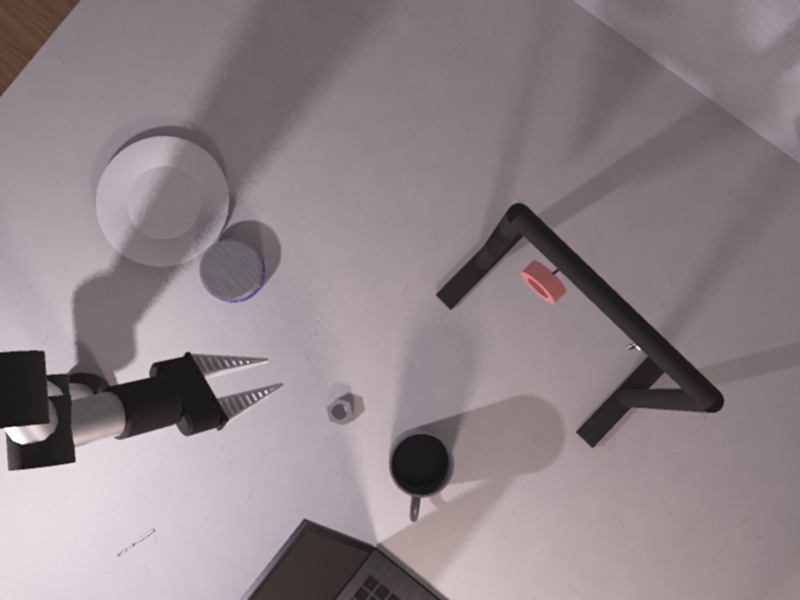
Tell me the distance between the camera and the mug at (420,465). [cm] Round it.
That's 120 cm.
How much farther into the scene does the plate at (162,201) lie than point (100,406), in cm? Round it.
I'd say 44 cm.
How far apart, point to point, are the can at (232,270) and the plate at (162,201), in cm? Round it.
The distance is about 15 cm.
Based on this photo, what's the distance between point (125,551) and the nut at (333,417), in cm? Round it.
My estimate is 33 cm.
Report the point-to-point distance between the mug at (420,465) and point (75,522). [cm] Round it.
approx 47 cm
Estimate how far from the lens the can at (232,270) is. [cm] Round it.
Close to 119 cm.
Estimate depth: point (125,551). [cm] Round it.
Around 118 cm.
